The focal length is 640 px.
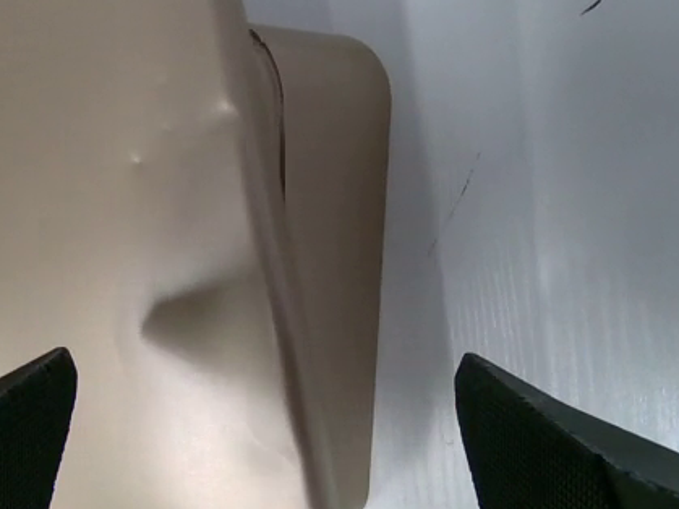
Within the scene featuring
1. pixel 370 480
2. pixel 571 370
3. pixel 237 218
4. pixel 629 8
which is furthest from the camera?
pixel 370 480

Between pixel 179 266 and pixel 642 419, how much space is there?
0.130m

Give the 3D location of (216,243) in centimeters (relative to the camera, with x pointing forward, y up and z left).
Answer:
(13.7, 0.2, 2.7)

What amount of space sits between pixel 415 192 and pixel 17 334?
4.92 inches

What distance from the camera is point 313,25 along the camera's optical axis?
216 mm

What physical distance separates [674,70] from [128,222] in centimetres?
13.3

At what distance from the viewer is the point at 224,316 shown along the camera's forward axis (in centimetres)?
13.9

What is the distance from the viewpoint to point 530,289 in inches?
7.42

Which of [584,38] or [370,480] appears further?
[370,480]

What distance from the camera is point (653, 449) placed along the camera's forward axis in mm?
95

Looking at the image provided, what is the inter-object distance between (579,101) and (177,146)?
0.104m

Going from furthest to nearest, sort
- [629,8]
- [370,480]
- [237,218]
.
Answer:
[370,480]
[629,8]
[237,218]

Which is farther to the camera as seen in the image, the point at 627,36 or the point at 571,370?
the point at 571,370

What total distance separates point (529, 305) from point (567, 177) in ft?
0.124

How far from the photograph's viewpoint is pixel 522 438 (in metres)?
0.114

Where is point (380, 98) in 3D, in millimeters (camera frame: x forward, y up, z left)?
(197, 47, -12)

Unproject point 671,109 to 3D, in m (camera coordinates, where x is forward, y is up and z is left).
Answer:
(0.161, 0.034, -0.079)

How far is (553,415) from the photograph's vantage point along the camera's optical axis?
0.357ft

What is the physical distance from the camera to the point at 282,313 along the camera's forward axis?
0.450ft

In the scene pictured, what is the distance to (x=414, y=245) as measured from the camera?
0.208 metres

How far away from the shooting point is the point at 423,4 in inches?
7.58

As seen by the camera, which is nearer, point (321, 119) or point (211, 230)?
point (211, 230)

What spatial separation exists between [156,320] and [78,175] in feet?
0.127
